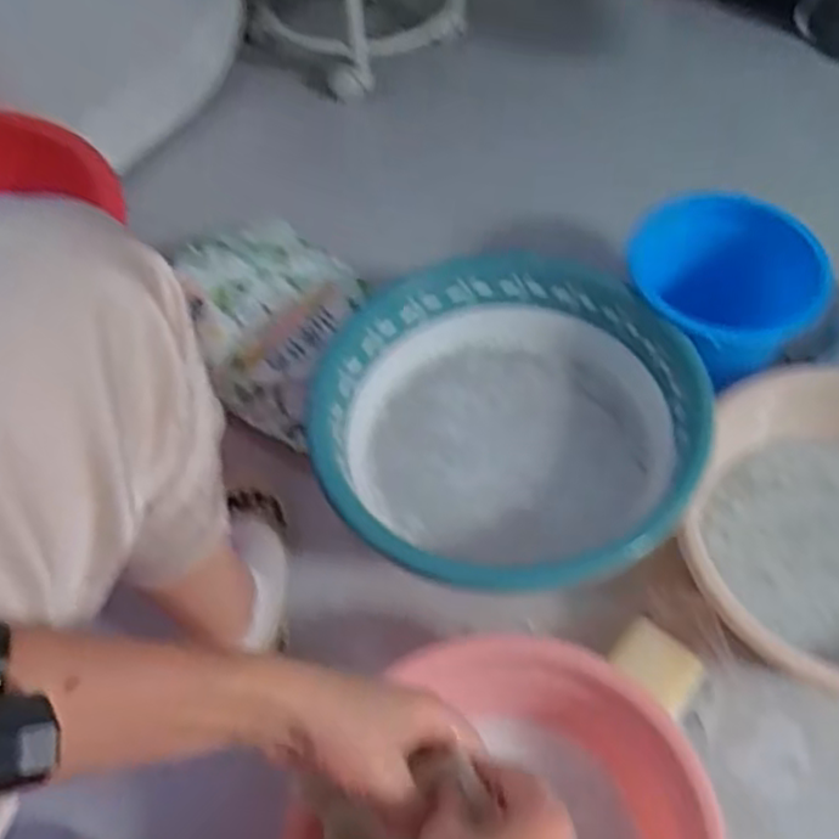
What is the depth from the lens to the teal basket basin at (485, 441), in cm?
81.0
